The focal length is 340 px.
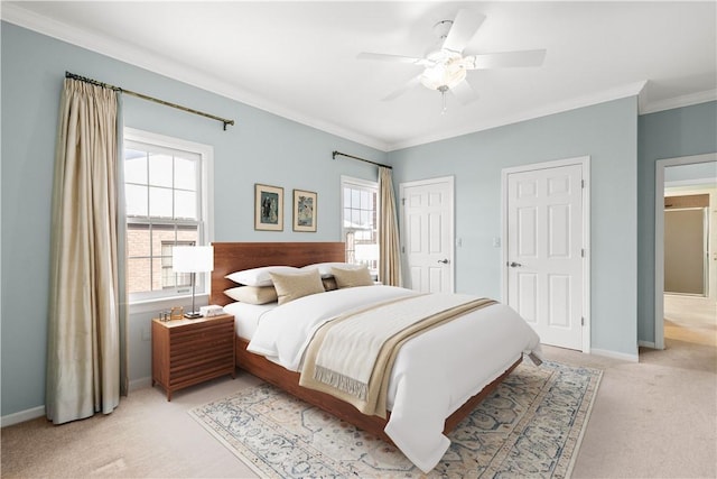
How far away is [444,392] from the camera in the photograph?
6.02 ft

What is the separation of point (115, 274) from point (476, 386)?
276 centimetres

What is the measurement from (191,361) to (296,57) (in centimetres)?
271

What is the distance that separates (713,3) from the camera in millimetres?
2256

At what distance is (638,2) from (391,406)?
304 centimetres

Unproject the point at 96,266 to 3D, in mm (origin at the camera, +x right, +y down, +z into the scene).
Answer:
(-1941, 200, 2488)

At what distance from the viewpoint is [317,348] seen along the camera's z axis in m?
2.23

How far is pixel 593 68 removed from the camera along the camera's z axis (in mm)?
3123

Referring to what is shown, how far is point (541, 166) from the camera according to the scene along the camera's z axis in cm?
409

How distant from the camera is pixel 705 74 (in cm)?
320

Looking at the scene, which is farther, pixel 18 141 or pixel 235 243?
pixel 235 243

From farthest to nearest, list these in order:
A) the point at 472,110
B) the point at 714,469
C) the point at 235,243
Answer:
the point at 472,110
the point at 235,243
the point at 714,469

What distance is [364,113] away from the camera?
424cm

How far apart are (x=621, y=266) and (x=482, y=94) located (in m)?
2.37

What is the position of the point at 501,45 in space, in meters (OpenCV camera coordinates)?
(1.14, -1.55, 2.68)

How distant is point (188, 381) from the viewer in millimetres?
2711

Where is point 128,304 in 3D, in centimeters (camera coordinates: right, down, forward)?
(-187, 53, 272)

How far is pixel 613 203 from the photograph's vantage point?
3.62 metres

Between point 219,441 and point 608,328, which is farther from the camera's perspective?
point 608,328

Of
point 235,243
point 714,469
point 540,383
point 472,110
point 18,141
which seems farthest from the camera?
point 472,110

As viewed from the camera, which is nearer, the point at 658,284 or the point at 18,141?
the point at 18,141

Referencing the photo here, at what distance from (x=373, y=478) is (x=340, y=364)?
0.61m

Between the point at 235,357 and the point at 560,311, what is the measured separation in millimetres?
3632
